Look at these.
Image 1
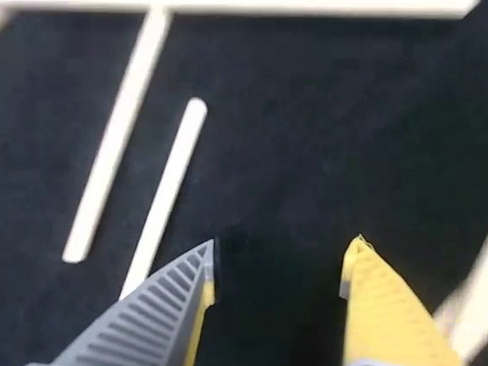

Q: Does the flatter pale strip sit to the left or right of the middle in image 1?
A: Left
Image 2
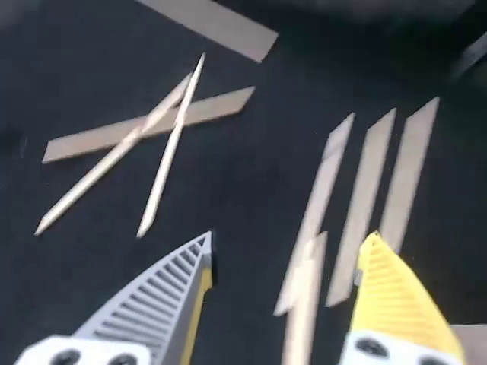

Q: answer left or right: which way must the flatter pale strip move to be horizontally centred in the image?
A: Left
